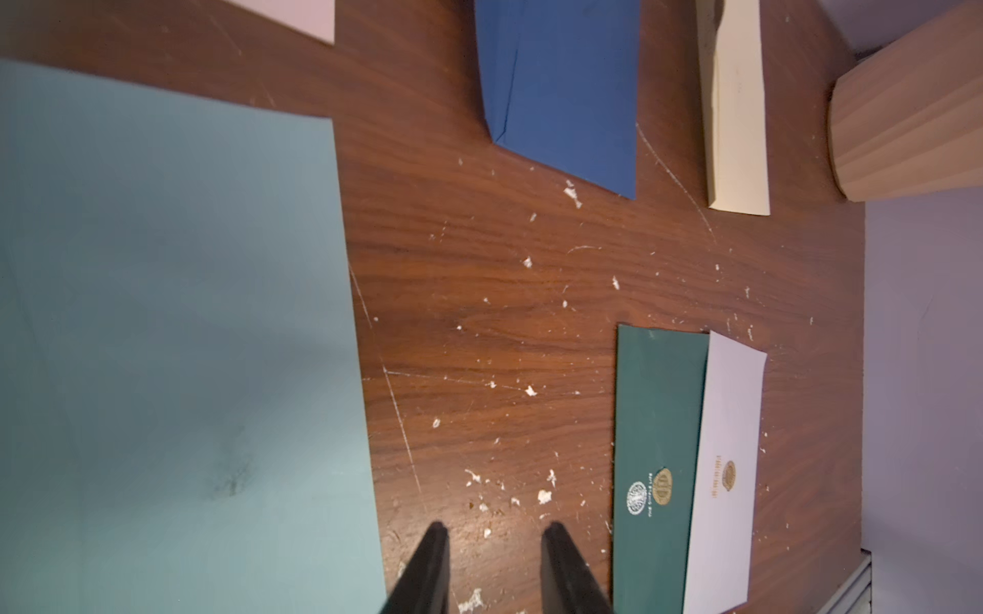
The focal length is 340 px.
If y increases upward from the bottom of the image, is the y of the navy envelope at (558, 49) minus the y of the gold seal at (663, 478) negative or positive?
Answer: positive
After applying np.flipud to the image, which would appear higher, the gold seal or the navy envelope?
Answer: the gold seal
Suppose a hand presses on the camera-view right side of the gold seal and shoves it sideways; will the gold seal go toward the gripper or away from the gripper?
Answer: toward the gripper
